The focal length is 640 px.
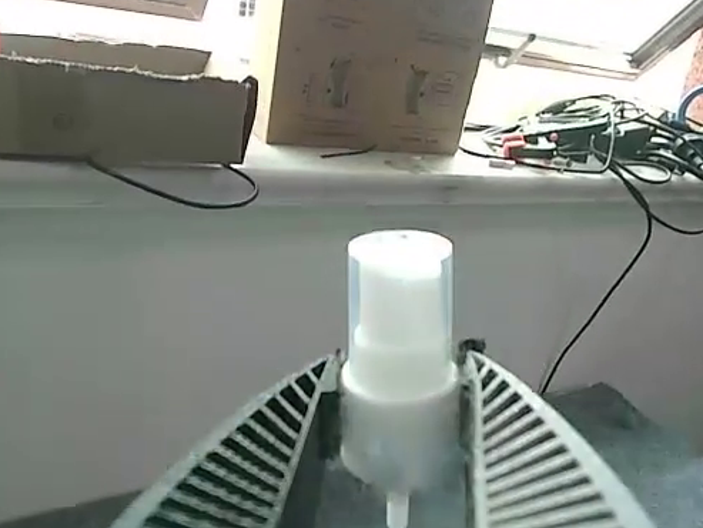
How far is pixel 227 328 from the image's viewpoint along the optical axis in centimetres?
50.2

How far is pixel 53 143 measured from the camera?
0.359 m

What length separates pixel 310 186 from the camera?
462mm

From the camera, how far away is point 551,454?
97mm

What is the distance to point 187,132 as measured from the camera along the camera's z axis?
1.249ft

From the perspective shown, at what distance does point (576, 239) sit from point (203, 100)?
0.438 m

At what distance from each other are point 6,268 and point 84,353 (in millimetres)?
79

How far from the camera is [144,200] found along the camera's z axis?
0.420 meters

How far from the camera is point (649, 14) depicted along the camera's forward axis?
1.203 metres

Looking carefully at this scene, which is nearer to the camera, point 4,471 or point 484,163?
point 4,471

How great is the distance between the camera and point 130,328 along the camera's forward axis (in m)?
0.463

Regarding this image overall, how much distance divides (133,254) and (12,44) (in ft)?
0.478

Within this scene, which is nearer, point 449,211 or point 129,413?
point 129,413

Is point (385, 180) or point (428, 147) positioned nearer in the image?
point (385, 180)

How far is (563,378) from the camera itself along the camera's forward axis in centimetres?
75.0

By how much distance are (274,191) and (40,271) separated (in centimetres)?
15.8

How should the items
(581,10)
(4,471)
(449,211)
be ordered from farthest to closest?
(581,10) → (449,211) → (4,471)

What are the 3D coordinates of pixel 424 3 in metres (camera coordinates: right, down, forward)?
(0.057, -0.203, 0.506)

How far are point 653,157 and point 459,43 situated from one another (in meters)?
0.316

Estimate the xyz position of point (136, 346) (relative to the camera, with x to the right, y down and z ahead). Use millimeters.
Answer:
(-155, 59, 469)

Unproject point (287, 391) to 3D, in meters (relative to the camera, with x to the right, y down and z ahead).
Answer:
(-0.013, 0.025, 0.126)

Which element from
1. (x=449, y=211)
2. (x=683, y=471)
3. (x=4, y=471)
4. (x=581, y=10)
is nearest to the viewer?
(x=4, y=471)
